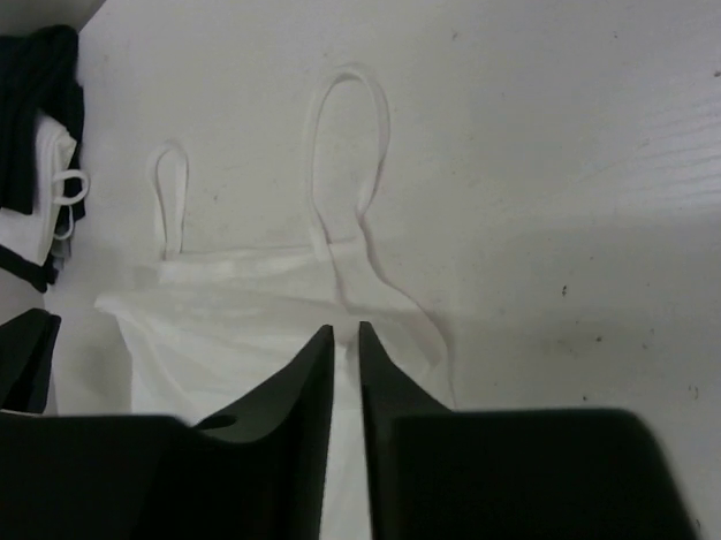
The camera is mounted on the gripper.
The camera is separated from the spot at pixel (48, 29) by 0.446 meters.
Measured from the camera, the spot at pixel (465, 382) sits behind the spot at pixel (622, 222) by 0.044 meters.
The spot at pixel (622, 222) and the spot at pixel (465, 382) are 0.089 meters apart.
The camera depth at the spot at pixel (23, 120) is 0.447 meters.
distance from the spot at pixel (442, 162) to the spot at pixel (48, 29) is roughly 0.468 meters
The distance between the camera and the spot at pixel (440, 147) comes out to 0.195 meters.
